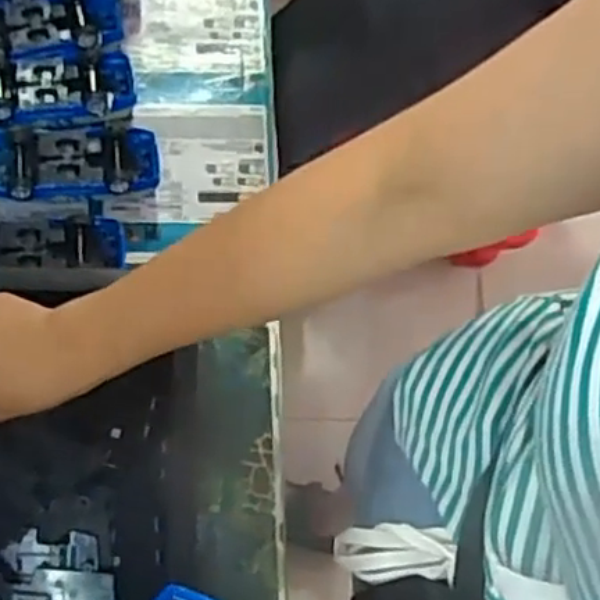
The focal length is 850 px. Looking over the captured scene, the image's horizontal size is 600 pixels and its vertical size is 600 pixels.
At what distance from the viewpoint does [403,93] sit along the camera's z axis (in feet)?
3.06

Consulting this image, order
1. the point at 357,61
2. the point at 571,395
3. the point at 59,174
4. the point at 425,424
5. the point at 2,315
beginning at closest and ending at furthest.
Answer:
1. the point at 571,395
2. the point at 425,424
3. the point at 2,315
4. the point at 59,174
5. the point at 357,61

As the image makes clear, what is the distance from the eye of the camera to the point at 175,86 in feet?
2.37

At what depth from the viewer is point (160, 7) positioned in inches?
29.42

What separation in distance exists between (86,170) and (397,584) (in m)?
0.39

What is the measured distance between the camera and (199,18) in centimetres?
75.3

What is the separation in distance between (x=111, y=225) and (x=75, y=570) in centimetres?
26.0

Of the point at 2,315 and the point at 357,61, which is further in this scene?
the point at 357,61

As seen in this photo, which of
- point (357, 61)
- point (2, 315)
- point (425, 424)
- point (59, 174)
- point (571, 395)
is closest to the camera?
point (571, 395)

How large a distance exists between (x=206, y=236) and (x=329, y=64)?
51.7 cm

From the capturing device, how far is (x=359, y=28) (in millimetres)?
927

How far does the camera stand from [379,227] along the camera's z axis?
417 millimetres

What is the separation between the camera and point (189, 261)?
45.9 centimetres

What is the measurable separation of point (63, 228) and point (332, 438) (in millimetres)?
807

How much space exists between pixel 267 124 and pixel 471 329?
1.063ft

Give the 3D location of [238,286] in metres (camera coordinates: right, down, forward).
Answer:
(-0.034, -0.007, 0.456)

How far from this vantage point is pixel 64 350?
0.48 meters

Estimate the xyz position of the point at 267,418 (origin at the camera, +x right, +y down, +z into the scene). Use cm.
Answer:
(-2.5, 9.0, 63.6)

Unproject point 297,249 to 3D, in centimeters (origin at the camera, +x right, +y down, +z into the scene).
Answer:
(-0.2, -2.5, 43.8)

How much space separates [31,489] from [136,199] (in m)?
0.25

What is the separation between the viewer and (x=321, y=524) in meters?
1.24

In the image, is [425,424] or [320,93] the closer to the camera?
[425,424]
